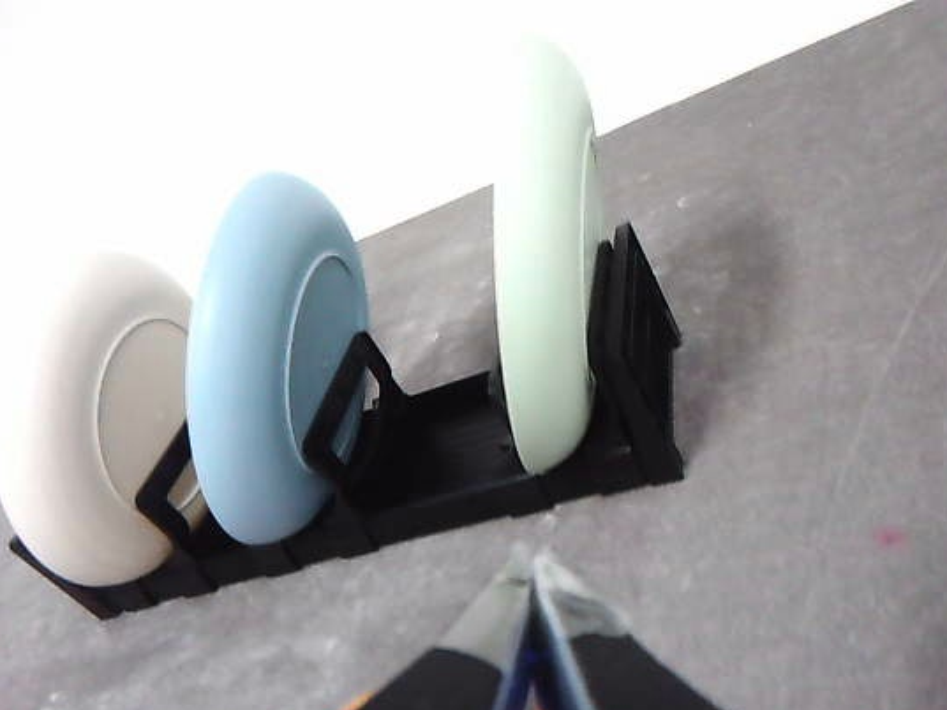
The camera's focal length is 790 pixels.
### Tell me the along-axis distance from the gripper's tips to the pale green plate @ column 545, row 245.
176mm.

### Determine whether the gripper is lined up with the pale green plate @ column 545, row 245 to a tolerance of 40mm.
Yes.

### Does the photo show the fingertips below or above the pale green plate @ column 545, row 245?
Below.

